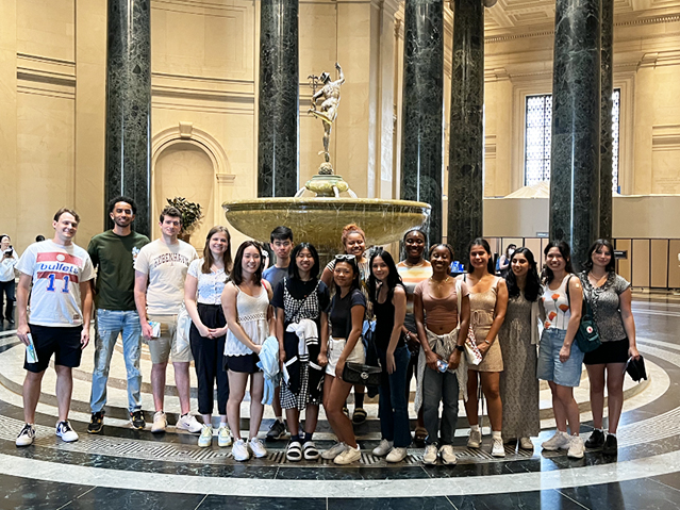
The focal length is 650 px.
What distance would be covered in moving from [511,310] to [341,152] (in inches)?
569

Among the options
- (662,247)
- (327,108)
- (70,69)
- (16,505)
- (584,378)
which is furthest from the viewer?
(662,247)

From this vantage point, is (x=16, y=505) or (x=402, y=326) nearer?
(x=16, y=505)

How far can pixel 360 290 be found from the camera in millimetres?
4268

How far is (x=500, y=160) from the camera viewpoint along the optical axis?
28139 mm

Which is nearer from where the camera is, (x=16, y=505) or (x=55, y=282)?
(x=16, y=505)

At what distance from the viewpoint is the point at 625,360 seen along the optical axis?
460 cm

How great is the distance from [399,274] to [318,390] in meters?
1.05

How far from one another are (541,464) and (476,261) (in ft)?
4.69

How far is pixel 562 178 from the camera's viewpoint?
10.1 meters

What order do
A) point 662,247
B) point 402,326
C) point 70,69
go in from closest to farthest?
point 402,326
point 70,69
point 662,247

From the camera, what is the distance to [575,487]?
3.90m

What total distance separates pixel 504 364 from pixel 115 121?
8194mm

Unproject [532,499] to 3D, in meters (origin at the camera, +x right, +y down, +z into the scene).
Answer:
(1.10, 1.39, 3.70)

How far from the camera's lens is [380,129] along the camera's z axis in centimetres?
1930

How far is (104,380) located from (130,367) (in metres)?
0.22

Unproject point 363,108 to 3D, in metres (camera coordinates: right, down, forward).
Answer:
(0.67, -4.24, 18.65)

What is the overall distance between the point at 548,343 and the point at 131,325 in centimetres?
316

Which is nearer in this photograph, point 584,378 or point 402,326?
point 402,326

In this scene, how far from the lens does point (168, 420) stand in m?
5.31

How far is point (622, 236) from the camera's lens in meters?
20.8

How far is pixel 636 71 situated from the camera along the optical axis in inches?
1021

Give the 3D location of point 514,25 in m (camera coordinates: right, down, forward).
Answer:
(7.39, -9.73, 27.46)
